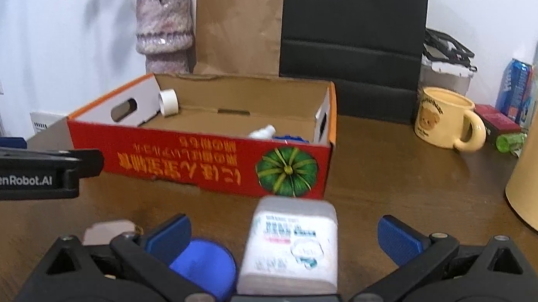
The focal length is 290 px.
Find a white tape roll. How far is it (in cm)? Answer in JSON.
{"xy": [168, 102], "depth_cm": 45.2}
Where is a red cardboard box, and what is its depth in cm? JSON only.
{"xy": [208, 160], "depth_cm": 27.8}
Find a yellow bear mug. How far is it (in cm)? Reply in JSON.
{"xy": [445, 124], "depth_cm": 40.5}
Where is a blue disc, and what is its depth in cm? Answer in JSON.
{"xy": [204, 268], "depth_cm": 19.2}
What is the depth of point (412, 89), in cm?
47.1
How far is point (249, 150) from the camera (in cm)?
26.4
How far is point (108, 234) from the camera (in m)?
0.17
